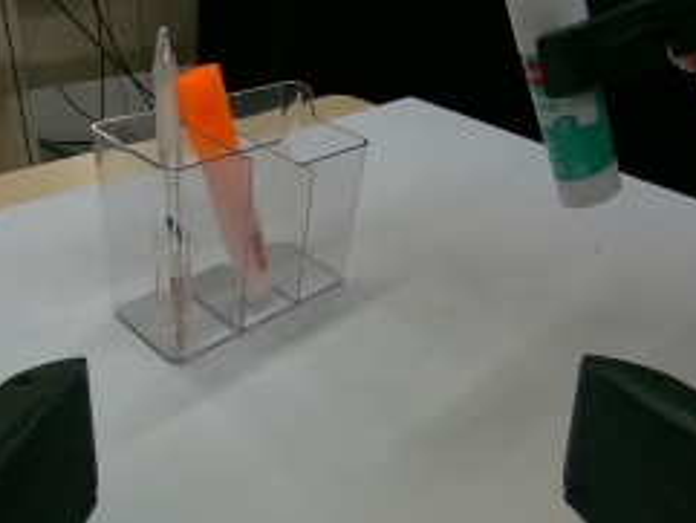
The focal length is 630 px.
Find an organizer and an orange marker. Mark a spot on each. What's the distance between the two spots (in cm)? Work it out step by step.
Organizer: at (307, 218), depth ≈ 31.8 cm
Orange marker: at (229, 174), depth ≈ 26.3 cm
Gap across the image ≈ 3.6 cm
Depth gap = 31.8 - 26.3 = 5.5 cm
Total distance = √(gap across the image² + depth gap²) = √(3.6² + 5.5²) = 6.6 cm
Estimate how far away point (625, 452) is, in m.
0.088
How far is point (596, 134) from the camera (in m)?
0.251
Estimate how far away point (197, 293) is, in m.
0.290
